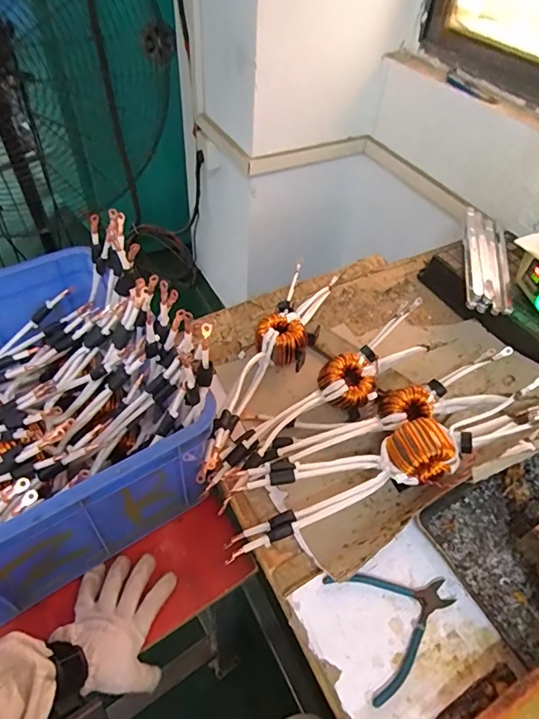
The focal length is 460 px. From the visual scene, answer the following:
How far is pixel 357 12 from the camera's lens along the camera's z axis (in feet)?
3.829

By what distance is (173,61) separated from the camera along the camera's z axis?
5.129 feet

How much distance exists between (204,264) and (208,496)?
57.96 inches

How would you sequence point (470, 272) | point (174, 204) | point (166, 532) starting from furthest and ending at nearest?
point (174, 204), point (470, 272), point (166, 532)

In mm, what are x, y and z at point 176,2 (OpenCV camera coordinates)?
(-279, -1073, 1378)

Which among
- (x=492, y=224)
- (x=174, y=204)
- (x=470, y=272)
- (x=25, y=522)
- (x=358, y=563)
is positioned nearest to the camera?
(x=25, y=522)

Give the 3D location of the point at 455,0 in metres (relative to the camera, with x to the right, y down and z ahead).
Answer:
(0.444, -0.855, 1.093)

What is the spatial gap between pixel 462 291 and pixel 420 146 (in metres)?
0.571

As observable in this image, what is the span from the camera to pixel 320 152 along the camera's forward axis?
1286 mm

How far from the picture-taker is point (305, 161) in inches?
50.86

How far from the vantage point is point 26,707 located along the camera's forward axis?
0.395 metres

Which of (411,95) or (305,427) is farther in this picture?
(411,95)

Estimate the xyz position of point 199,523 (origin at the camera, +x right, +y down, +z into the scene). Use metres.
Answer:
(-0.103, 0.241, 0.674)

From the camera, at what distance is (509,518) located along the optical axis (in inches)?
24.09

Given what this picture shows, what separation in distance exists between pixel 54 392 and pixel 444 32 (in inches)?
47.92

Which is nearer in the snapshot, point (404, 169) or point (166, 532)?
point (166, 532)

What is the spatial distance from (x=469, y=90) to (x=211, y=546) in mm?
1121

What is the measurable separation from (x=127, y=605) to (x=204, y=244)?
1.578 m

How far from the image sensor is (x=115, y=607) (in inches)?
22.79

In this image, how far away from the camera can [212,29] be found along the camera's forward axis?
128.9cm

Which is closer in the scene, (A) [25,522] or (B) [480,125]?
(A) [25,522]

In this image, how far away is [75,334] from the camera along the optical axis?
2.240 feet

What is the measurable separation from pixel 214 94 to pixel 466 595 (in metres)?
1.442
